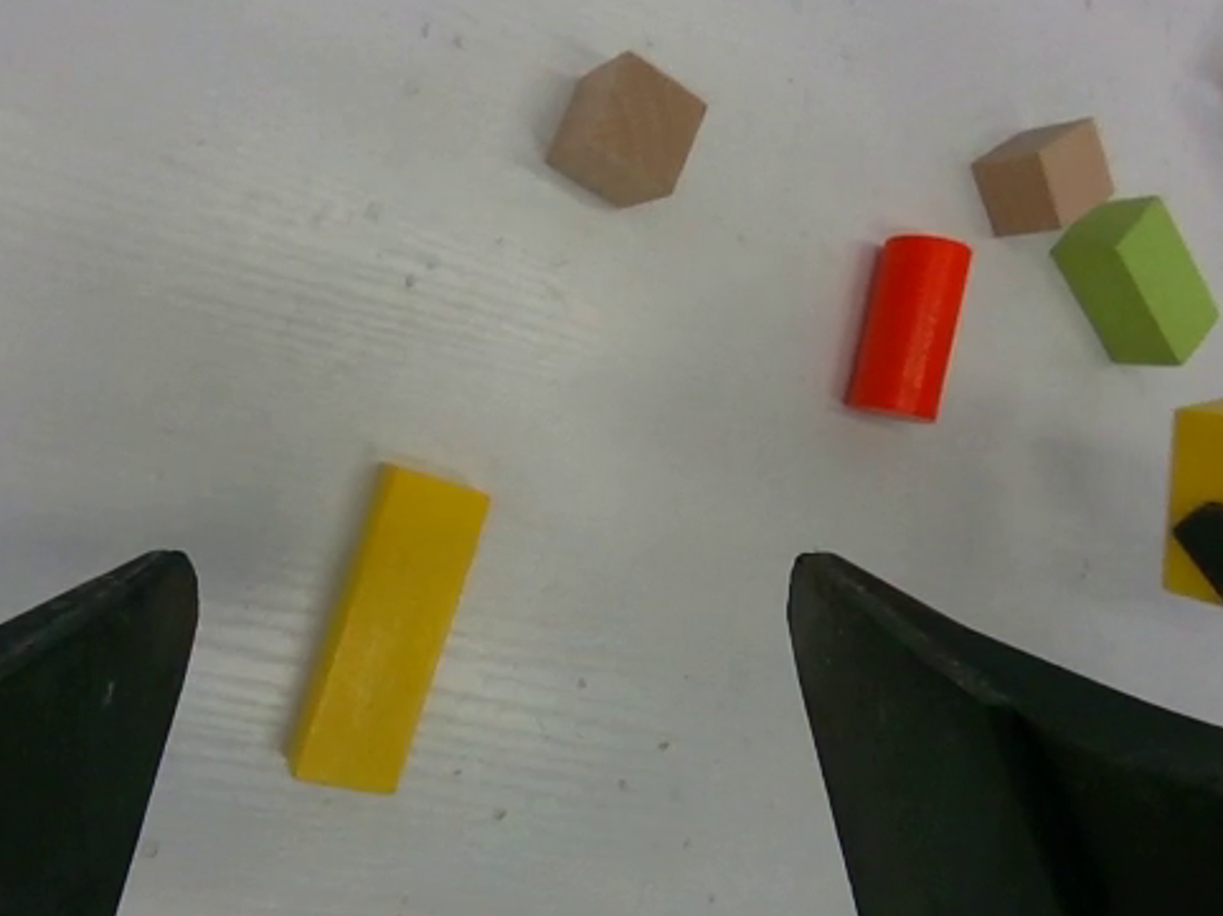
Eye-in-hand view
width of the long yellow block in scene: 1.1 inches
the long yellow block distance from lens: 9.0 inches
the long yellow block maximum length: 3.0 inches
